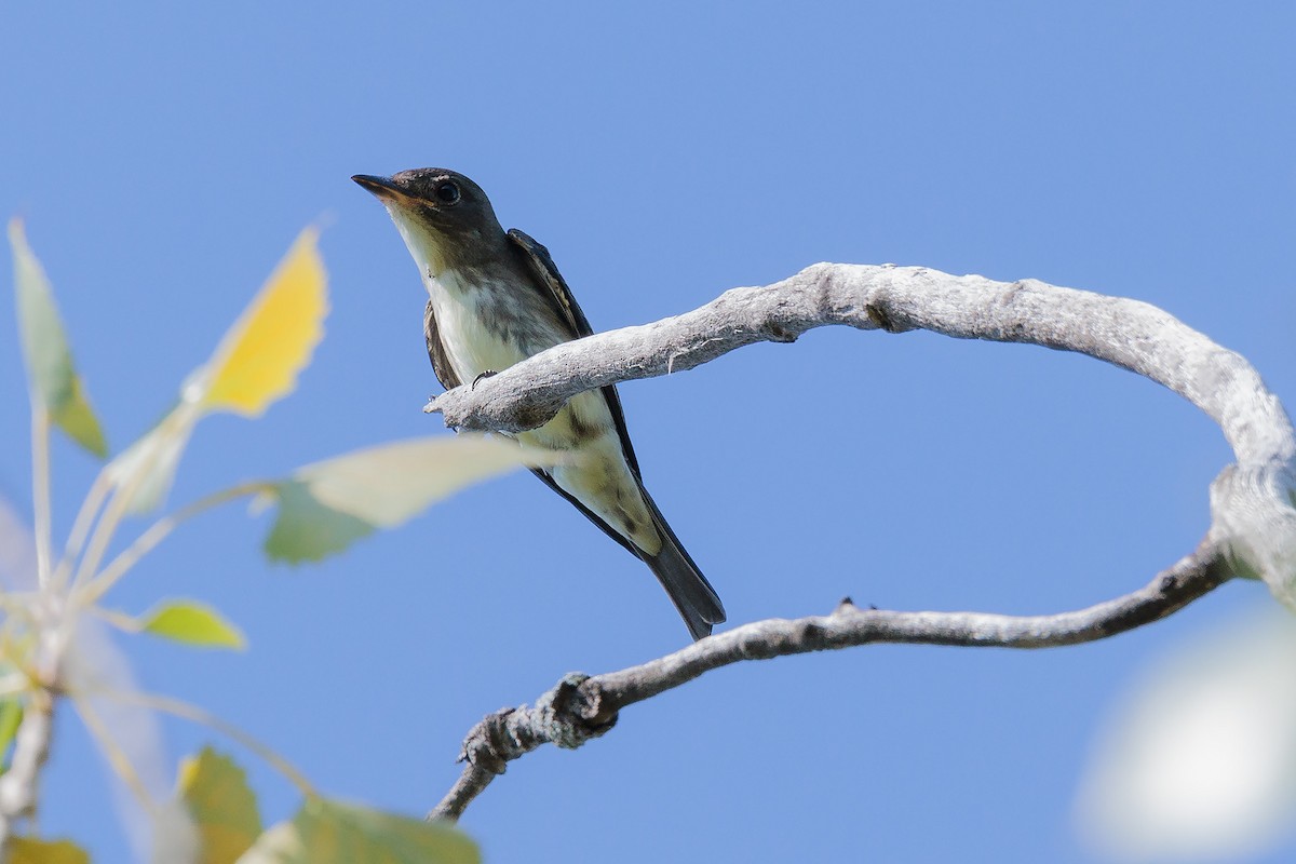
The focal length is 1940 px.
1. Along whichever side is longest, how long is the pale green leaf at pixel [383, 488], in inches? Round it.
3
2. Along whichever side is longest, how long is the leaf stem at pixel [158, 537], in inches? Round it.
2
3. Which lies at the greater depth: the bare branch at pixel [804, 634] or the leaf stem at pixel [158, 537]?
bare branch
